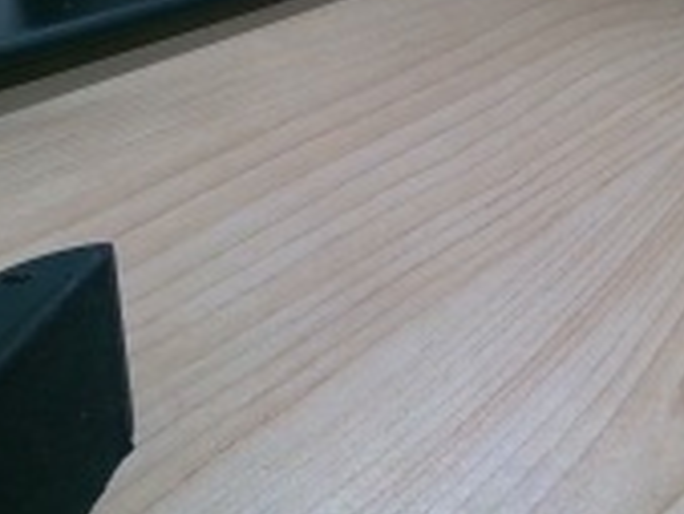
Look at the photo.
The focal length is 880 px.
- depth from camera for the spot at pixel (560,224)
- 226 mm.
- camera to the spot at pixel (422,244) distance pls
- 215 mm.
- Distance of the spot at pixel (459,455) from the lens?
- 171 mm.
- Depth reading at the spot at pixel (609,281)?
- 210 mm.
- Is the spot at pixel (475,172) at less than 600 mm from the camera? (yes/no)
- Yes.
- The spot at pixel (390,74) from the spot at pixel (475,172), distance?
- 53 mm.
